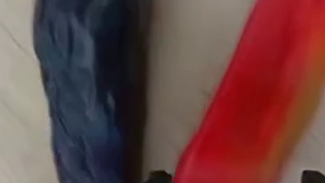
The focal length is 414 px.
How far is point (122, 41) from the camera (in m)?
0.133
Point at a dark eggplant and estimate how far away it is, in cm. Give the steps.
Pixel: (91, 59)
Edges: (40, 64), (145, 66)
Size in pixels = sqrt((145 - 40)^2 + (66 - 64)^2) = 105 px
True size: about 3.5 cm
Distance = focal length * true size / size in pixels = 414 * 3.5 / 105 = 13.8 cm
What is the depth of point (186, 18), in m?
0.152
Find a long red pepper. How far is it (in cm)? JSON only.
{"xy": [262, 108], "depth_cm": 12.3}
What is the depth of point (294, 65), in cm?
12.1
